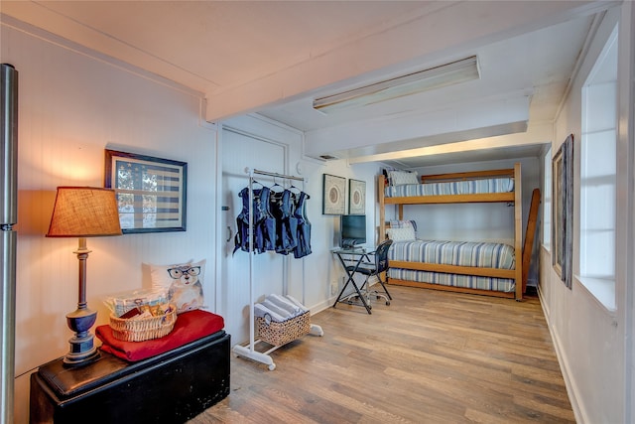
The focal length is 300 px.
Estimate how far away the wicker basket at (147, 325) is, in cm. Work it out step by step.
Opposite edges: (110, 328), (177, 315)
Actual span ~ 38.4 cm
Span in pixels = sqrt((177 - 110)**2 + (328 - 315)**2) = 68 px
Distance = focal length * actual span / span in pixels = 300 * 38.4 / 68 = 169.4 cm
